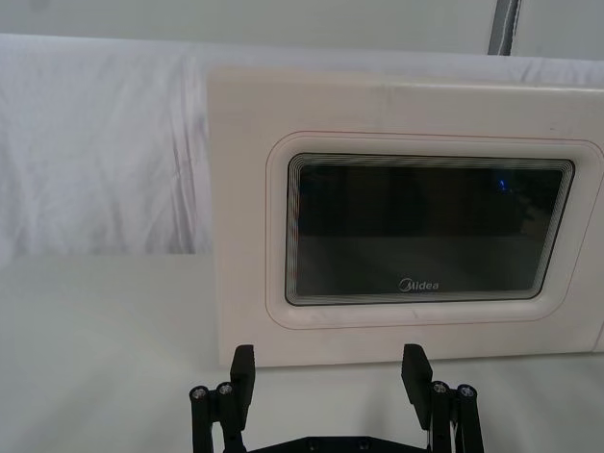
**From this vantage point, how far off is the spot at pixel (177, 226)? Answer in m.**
The spot at pixel (177, 226) sits about 0.631 meters away.

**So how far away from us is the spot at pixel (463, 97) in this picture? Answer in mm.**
Roughly 258 millimeters.

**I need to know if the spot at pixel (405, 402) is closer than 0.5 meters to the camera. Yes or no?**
yes

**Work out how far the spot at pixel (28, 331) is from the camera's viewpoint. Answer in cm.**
It's about 39.1 centimeters away.

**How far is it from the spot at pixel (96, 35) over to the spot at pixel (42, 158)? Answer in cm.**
Roughly 30.4 centimeters.

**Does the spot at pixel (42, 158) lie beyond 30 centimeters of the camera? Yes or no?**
yes

